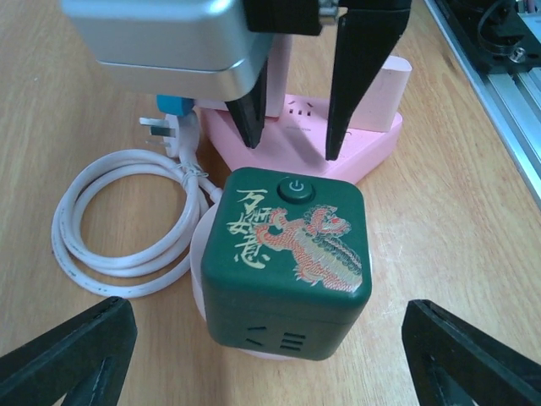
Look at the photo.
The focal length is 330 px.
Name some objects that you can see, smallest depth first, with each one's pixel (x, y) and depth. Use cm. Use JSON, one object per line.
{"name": "green cube power strip", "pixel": [286, 260], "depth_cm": 10.8}
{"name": "pink power strip", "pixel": [294, 142], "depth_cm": 20.3}
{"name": "white coiled power cable", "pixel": [183, 167], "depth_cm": 23.3}

